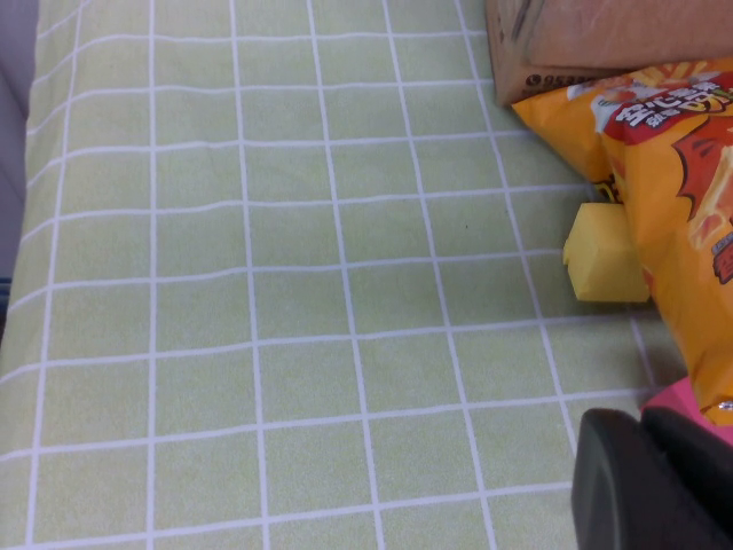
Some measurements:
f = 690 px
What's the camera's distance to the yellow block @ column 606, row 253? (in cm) Estimated at 33.7 centimeters.
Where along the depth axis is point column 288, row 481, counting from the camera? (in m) It's about 0.312 meters away.
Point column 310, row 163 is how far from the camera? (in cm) I'd say 39.4 centimeters.
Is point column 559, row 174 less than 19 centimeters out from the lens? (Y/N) N
